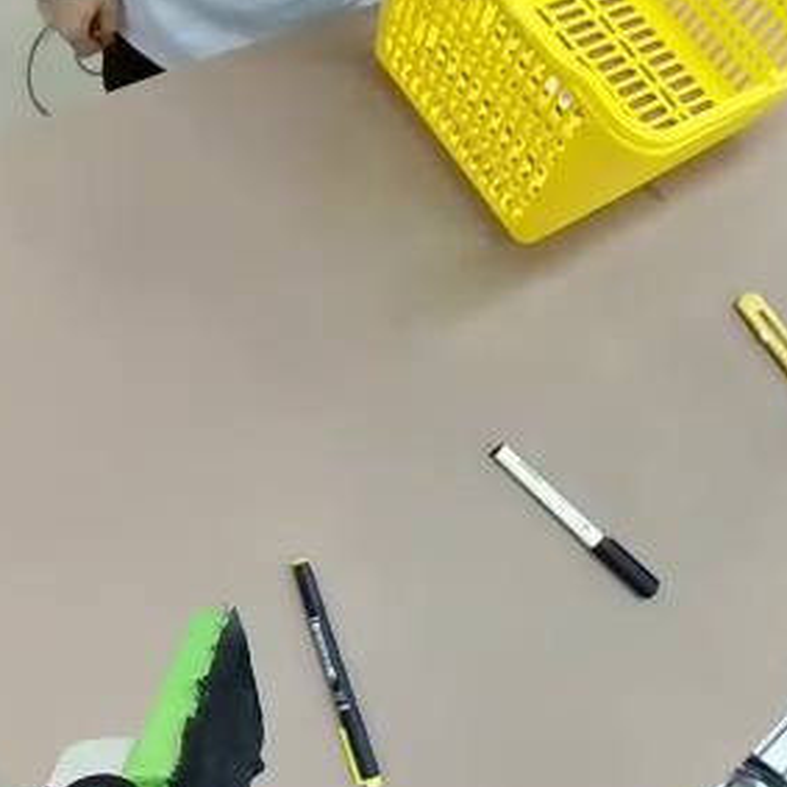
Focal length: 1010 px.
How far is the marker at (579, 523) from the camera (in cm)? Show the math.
Real size ≈ 13.8 cm
Endpoints: (496, 446), (655, 593)
Size in pixels = √((655 - 496)² + (593 - 446)²) = 217 px
Distance = focal length · real size / size in pixels = 1010 · 13.8 / 217 = 64.2 cm
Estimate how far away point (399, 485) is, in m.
0.592
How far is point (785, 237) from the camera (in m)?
0.794
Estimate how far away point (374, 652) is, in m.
0.543
